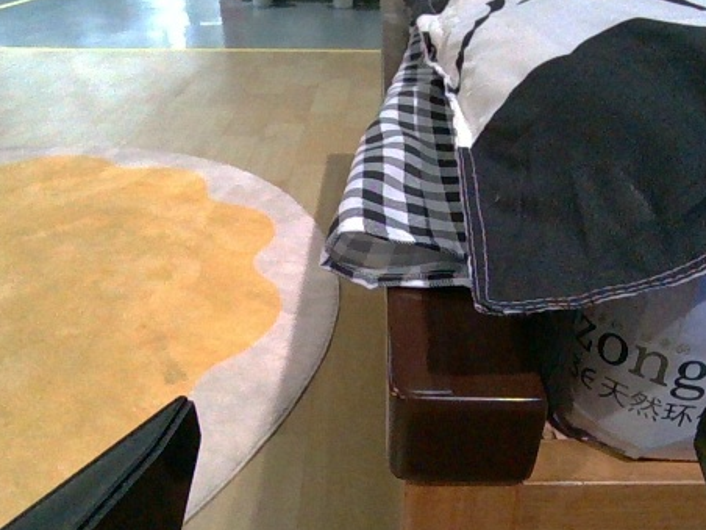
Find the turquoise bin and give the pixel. Not in frame.
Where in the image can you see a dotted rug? Can't see any dotted rug.
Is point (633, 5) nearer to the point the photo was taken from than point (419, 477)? No.
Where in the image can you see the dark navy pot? Not in this picture.
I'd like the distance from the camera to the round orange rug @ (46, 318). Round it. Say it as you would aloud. Ninety-three centimetres.
